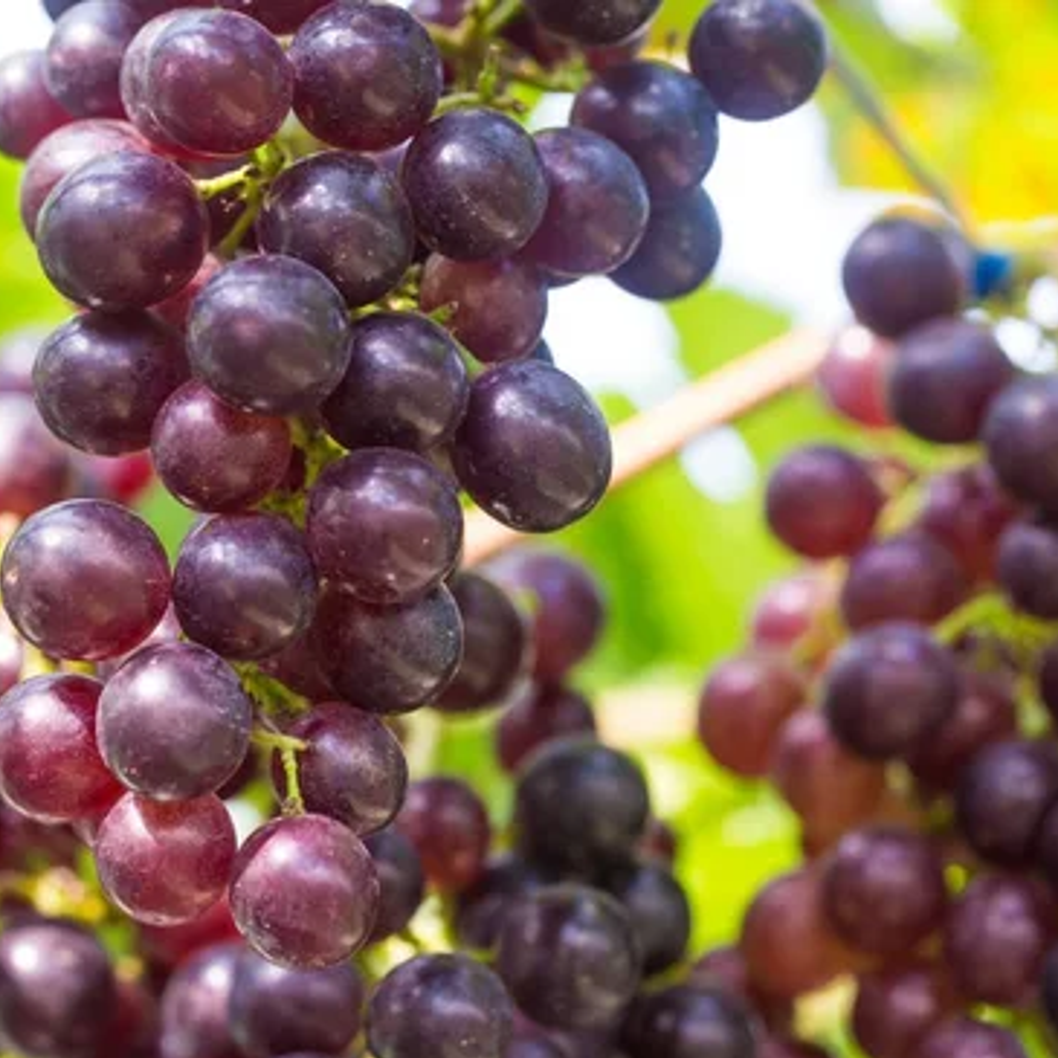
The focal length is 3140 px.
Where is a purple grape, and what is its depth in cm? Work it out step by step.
Location: (531, 447)
Opposite edges: (500, 366), (563, 526)
Apparent size = sqrt((563 - 500)^2 + (526 - 366)^2) = 172 px
Physical size: about 2.0 cm
Depth = focal length * physical size / apparent size = 3140 * 2.0 / 172 = 36.5 cm
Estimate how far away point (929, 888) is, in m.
0.49
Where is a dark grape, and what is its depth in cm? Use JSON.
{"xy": [85, 581], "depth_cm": 36.3}
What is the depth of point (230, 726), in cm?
35.6
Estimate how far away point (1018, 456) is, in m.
0.49
